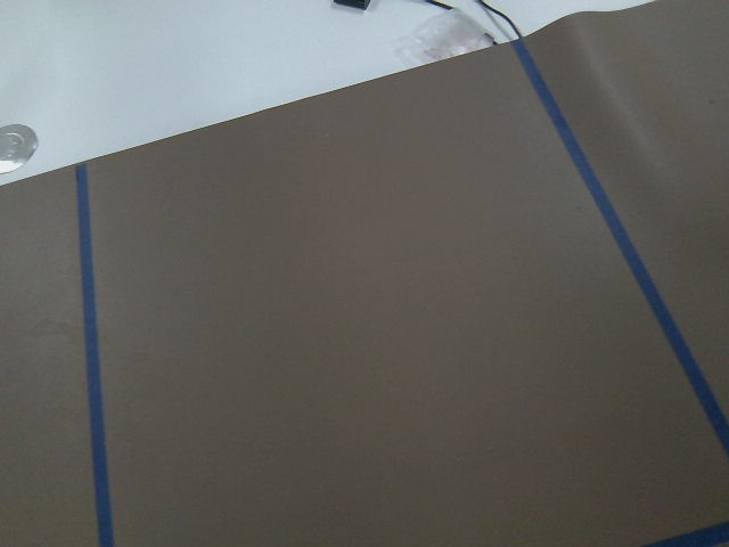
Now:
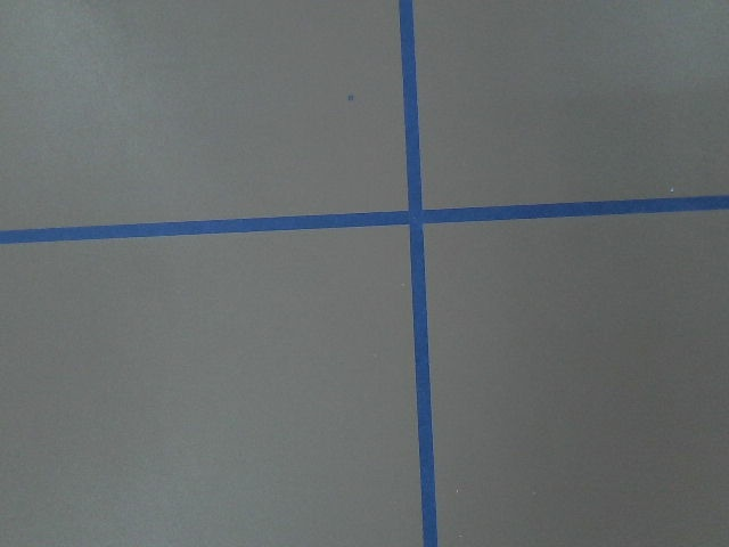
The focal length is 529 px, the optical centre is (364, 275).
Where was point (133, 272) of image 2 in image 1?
out of view
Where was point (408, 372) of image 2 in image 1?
out of view
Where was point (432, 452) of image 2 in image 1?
out of view
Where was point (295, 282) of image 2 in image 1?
out of view
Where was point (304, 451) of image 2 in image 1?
out of view
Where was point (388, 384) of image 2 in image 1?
out of view
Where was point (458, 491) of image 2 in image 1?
out of view
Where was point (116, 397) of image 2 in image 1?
out of view
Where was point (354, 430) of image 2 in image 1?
out of view
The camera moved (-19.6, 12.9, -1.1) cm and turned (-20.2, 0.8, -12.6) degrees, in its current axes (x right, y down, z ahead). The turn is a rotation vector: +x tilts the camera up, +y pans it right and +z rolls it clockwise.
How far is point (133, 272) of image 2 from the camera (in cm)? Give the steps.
In image 1: out of view, so can't triangulate
Estimated depth ≈ 39.6 cm
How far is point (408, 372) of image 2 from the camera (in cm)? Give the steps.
In image 1: out of view, so can't triangulate
Estimated depth ≈ 38.1 cm
